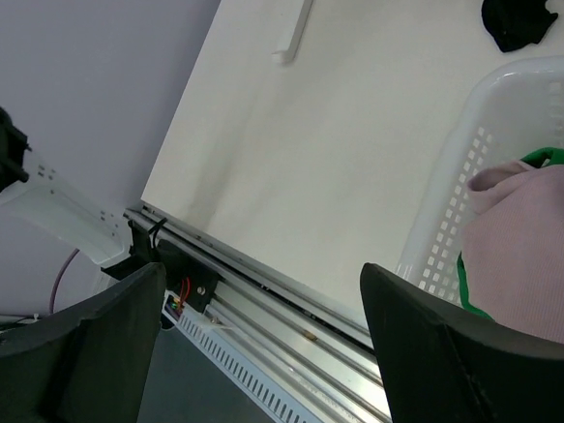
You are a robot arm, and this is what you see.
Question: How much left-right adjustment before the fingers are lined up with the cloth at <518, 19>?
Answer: Right 257mm

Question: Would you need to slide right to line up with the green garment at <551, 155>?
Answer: Yes

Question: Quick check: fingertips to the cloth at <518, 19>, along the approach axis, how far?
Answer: Approx. 315mm

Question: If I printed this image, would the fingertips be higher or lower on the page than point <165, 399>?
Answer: Higher

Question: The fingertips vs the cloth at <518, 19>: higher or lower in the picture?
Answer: Lower

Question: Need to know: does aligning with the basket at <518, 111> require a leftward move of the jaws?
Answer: No

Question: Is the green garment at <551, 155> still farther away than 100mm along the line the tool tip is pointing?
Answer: Yes

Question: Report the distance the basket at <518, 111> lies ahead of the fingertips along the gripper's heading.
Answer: Approx. 180mm

